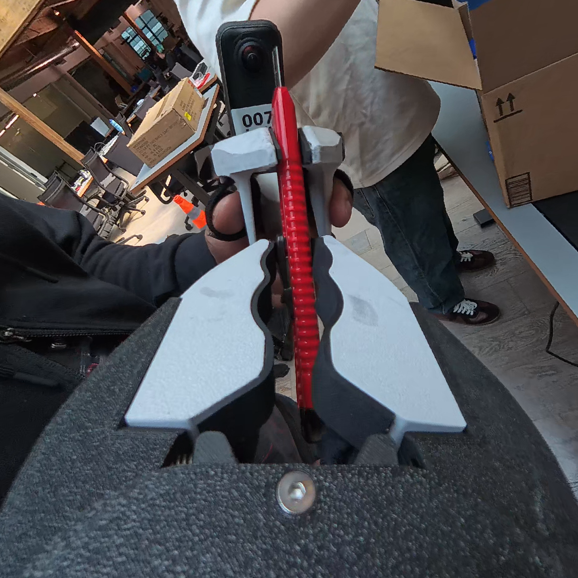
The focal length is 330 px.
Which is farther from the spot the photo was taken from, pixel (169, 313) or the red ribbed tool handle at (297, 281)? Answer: red ribbed tool handle at (297, 281)
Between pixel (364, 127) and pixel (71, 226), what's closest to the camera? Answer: pixel (71, 226)
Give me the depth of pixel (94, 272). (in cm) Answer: 37.0
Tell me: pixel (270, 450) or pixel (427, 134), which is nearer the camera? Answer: pixel (270, 450)
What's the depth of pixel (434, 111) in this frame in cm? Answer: 74.3
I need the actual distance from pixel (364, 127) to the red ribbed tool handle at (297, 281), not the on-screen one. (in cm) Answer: 69.4
